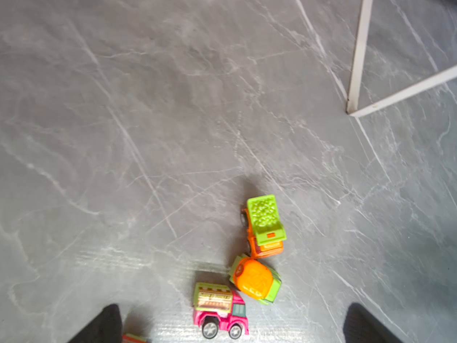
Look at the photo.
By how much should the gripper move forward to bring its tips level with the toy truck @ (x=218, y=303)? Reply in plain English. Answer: Approx. 7.5 cm.
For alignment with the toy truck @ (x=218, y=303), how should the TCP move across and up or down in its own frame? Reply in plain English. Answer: Move the gripper 1.2 cm to the left and 8.7 cm down.
